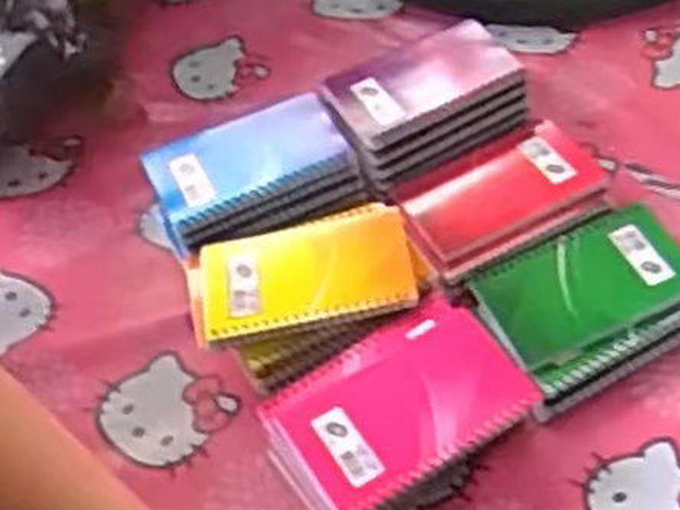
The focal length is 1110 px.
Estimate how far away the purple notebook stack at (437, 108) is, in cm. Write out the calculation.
Edges: (348, 141), (517, 58)
Actual size ≈ 13.9 cm
Size in pixels = √((517 - 348)² + (141 - 58)²) = 188 px
Distance = focal length · actual size / size in pixels = 1110 · 13.9 / 188 = 82.1 cm
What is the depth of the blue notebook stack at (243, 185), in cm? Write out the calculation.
Edges: (157, 211), (350, 142)
Actual size ≈ 14.5 cm
Size in pixels = √((350 - 157)² + (211 - 142)²) = 205 px
Distance = focal length · actual size / size in pixels = 1110 · 14.5 / 205 = 78.5 cm
